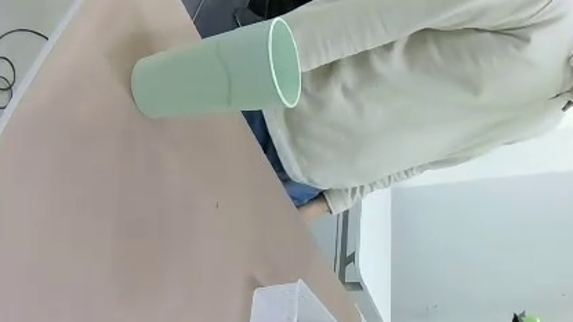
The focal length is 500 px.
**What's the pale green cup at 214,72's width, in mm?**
It's about 70 millimetres across.

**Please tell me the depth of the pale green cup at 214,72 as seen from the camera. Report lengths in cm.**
Close to 44.2 centimetres.

